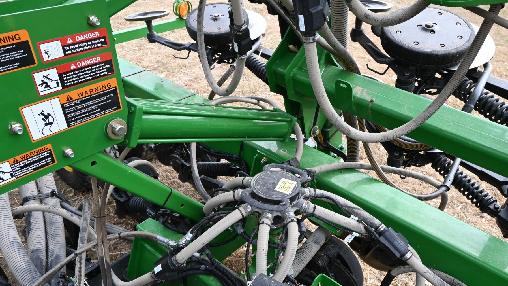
How far back from the lens is the round black manifold cap located at (429, 39) (metres)? No need to be exact.
=> 1.8 m
For this image, determine the depth of the black plastic connector plug located at (394, 244). Answer in metres. No need to be exact.
=> 1.4 m
At what distance from the camera does the green painted metal bracket located at (203, 122) appear (metres)? No need to be exact.
=> 1.6 m
Say the depth of the black coil spring located at (494, 107). Answer in metres. No need to be exact.
=> 1.8 m
Need depth of point (41, 142) from the camera. Answer in metres. No need to be exact.
=> 1.2 m
From where this photo was taken, how far away is point (482, 262) (metres)? No need to be exact.
=> 1.4 m
Estimate the camera's range to point (207, 271). Answer in metres. No need to be exact.
=> 1.6 m
How far into the scene is point (425, 61), counting from the camera (metres)? No need to be exact.
=> 1.8 m
